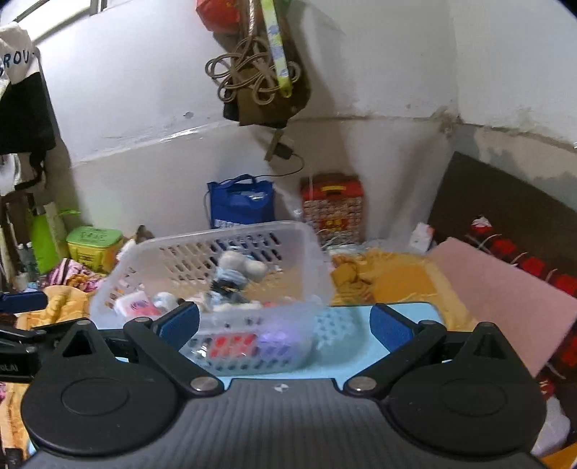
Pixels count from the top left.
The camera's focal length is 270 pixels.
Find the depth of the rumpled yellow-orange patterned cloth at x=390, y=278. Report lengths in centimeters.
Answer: Maybe 83.2 cm.
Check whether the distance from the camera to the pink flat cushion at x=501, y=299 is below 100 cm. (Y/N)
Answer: Y.
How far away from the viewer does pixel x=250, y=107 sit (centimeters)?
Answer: 73.9 cm, roughly.
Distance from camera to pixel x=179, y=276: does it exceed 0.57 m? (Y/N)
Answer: N.
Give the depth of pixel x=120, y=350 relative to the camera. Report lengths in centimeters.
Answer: 7.6 cm from the camera.
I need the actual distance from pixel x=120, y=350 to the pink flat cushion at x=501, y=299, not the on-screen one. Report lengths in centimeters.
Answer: It comes to 82.9 cm.
